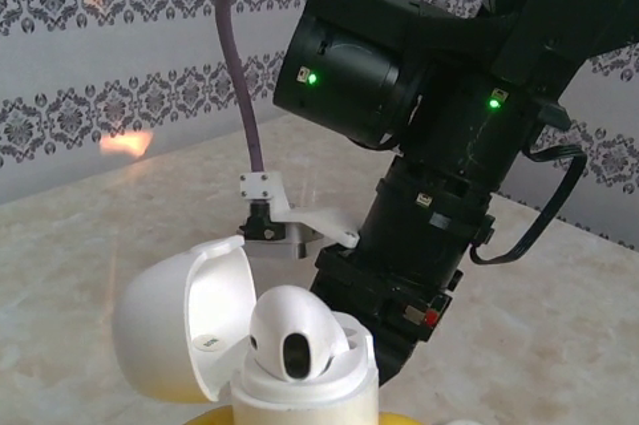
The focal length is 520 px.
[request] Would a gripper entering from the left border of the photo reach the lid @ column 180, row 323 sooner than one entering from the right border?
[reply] yes
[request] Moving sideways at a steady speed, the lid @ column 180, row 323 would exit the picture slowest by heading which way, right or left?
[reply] right
